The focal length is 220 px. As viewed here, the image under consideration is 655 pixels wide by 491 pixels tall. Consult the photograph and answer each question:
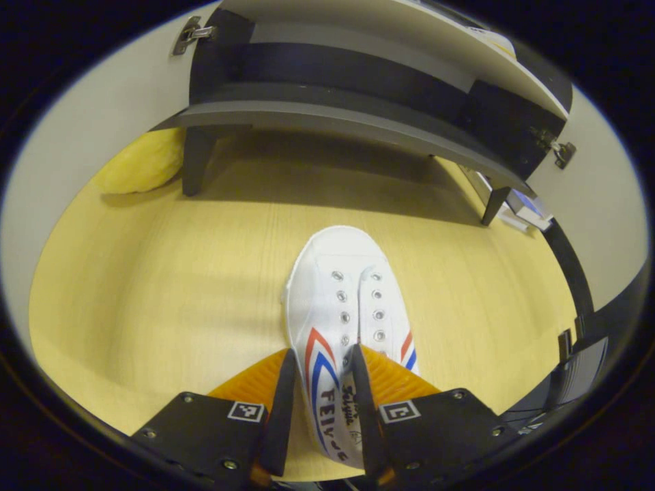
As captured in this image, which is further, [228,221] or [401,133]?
[228,221]

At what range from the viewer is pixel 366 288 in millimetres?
168

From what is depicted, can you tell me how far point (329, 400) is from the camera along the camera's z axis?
10.8cm

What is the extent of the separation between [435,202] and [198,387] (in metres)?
0.414

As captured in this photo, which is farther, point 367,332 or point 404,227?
point 404,227

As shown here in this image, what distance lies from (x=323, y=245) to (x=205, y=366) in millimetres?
159

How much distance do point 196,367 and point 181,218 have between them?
7.07 inches

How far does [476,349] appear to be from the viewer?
18.2 cm

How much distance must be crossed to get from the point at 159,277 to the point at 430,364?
281 mm

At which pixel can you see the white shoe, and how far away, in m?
(342, 320), 0.146 m

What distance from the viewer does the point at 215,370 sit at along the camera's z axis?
5.13 inches

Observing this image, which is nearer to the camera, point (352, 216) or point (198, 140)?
point (198, 140)

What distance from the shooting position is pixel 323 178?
0.970ft

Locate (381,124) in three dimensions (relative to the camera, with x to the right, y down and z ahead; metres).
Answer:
(0.052, -0.131, 0.174)

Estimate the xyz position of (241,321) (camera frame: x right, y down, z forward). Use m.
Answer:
(-0.072, 0.073, 0.163)

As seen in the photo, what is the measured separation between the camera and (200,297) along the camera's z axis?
16.5 cm

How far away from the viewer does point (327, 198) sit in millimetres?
273

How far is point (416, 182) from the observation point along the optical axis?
13.84 inches
